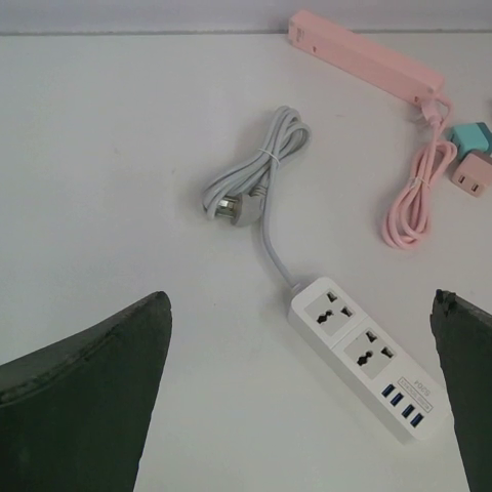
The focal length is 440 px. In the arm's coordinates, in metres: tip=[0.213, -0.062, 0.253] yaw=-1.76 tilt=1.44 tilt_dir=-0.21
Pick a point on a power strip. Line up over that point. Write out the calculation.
Power strip: at (383, 374)
Spot straight below the gripper: (271, 430)
Error right in the image ≈ 0.090 m
Error up in the image ≈ 0.039 m
Image right, in the arm's axes = (cos(yaw), sin(yaw)) = (cos(-1.76), sin(-1.76)) = (-0.188, -0.982)
Image up, in the arm's axes = (-sin(yaw), cos(yaw)) = (0.982, -0.188)
Move = error right · image right + error up · image up = 0.090 · (-0.188, -0.982) + 0.039 · (0.982, -0.188) = (0.021, -0.096) m
Goal = tip + move = (0.213, -0.062) + (0.021, -0.096) = (0.234, -0.158) m
Distance to move = √(0.021² + (-0.096)²) = 0.098 m
Already lined up (within 0.02 m)? 0.098 ≥ 0.02, so no
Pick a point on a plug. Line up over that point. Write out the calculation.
Plug: at (480, 168)
Spot straight below the gripper: (271, 430)
Error right in the image ≈ 0.230 m
Error up in the image ≈ 0.280 m
Image right, in the arm's axes = (cos(yaw), sin(yaw)) = (cos(-1.76), sin(-1.76)) = (-0.188, -0.982)
Image up, in the arm's axes = (-sin(yaw), cos(yaw)) = (0.982, -0.188)
Move = error right · image right + error up · image up = 0.230 · (-0.188, -0.982) + 0.280 · (0.982, -0.188) = (0.232, -0.279) m
Goal = tip + move = (0.213, -0.062) + (0.232, -0.279) = (0.445, -0.341) m
Distance to move = √(0.232² + (-0.279)²) = 0.363 m
Already lined up (within 0.02 m)? 0.363 ≥ 0.02, so no
